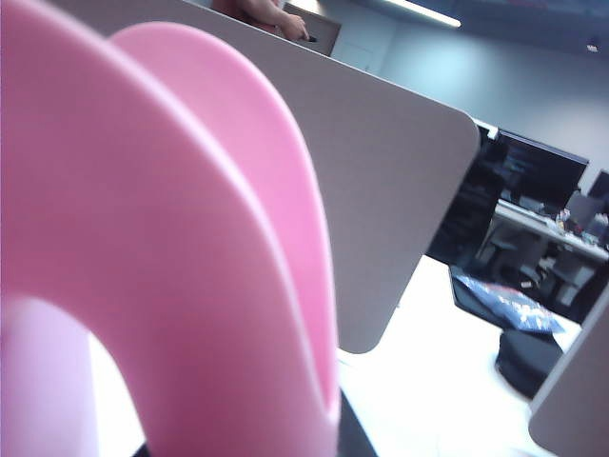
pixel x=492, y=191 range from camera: 2.663 meters
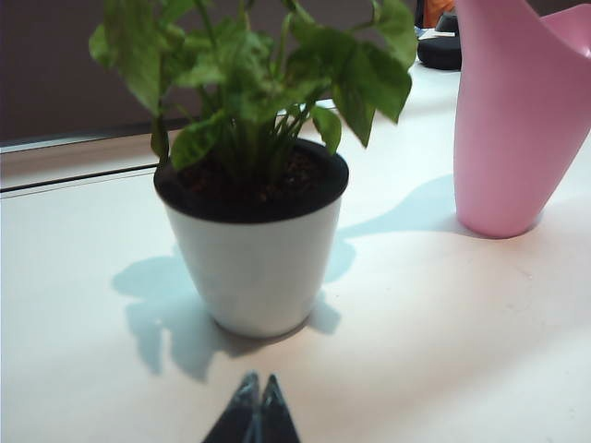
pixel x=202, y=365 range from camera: 0.304 meters
